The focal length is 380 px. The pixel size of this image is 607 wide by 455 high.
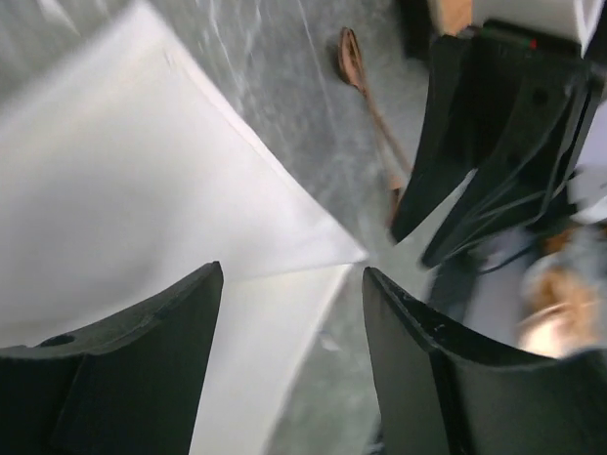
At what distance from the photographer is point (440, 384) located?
0.06 m

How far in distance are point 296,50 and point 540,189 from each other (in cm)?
23.1

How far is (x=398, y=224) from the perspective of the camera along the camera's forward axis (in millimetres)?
243

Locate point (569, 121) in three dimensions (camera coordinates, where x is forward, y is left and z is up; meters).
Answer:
(0.175, -0.123, 0.049)

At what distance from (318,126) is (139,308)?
0.28m

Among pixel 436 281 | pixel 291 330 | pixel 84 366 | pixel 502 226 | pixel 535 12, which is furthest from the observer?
pixel 436 281

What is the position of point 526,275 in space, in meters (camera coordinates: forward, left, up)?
(0.840, -0.495, -0.107)

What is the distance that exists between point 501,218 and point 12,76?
0.27 m

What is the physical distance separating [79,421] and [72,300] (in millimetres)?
154

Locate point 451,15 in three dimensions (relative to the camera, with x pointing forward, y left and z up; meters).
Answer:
(0.447, -0.174, 0.251)

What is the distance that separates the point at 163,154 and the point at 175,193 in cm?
2.5

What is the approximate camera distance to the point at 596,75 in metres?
0.16

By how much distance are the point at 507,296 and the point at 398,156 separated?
45.5cm

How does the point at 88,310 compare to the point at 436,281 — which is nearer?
the point at 88,310

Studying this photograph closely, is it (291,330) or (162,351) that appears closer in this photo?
(162,351)

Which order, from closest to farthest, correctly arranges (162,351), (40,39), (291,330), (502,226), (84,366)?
(84,366) < (162,351) < (40,39) < (502,226) < (291,330)

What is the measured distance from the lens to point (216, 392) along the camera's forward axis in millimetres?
247

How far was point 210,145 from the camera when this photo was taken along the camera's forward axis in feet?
0.86

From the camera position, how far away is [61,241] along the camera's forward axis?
192 mm

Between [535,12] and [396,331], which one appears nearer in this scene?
[396,331]

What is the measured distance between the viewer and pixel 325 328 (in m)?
0.34

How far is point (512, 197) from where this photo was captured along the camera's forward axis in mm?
214

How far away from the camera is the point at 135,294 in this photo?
8.53 inches
